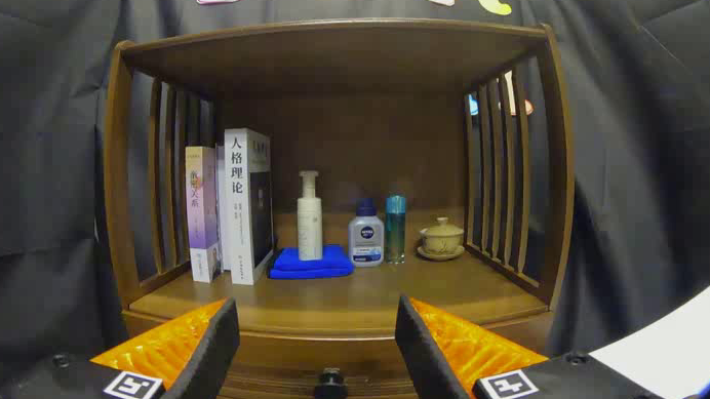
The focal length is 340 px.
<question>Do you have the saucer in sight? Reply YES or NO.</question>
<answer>YES.</answer>
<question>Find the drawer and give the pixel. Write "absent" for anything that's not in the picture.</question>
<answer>(330, 382)</answer>
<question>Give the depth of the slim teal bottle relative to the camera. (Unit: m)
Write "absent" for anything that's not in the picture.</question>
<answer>0.598 m.</answer>
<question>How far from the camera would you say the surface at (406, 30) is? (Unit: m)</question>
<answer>0.344 m.</answer>
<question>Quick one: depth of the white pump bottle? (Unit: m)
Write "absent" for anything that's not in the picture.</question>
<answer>0.584 m.</answer>
